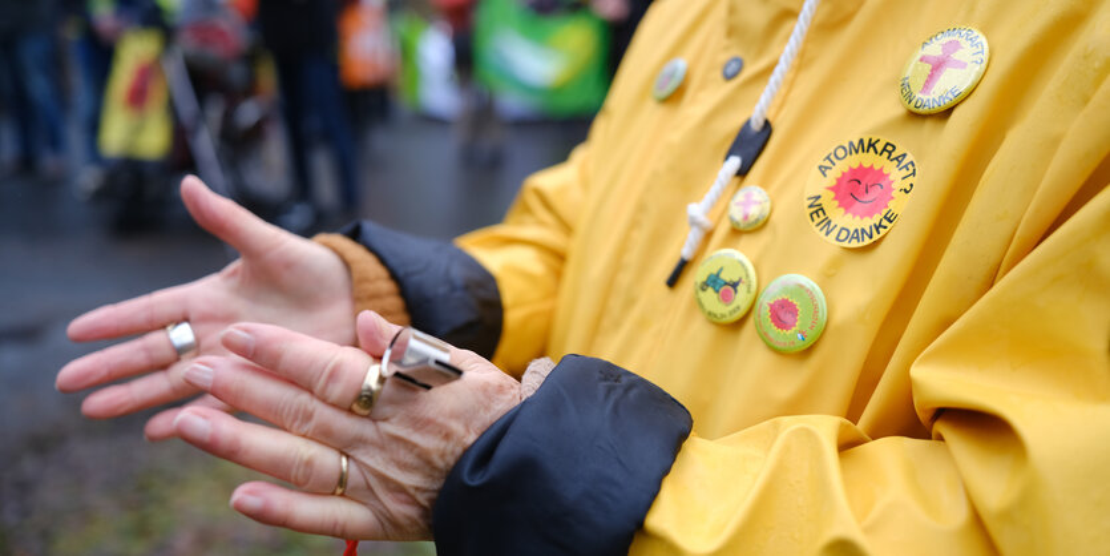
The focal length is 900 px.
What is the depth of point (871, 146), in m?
0.407
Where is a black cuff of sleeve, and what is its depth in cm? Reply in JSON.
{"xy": [438, 286], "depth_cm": 54.8}
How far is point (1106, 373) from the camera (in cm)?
33.8
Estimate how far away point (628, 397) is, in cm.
40.0
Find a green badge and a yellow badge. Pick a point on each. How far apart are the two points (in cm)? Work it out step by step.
Green badge: pixel (791, 313), depth ≈ 40.3 cm
Yellow badge: pixel (859, 190), depth ≈ 40.4 cm
Gap across the image ≈ 6.3 cm
Depth gap = 40.4 − 40.3 = 0.1 cm
Distance = √(gap across the image² + depth gap²) = √(6.3² + 0.1²) = 6.3 cm
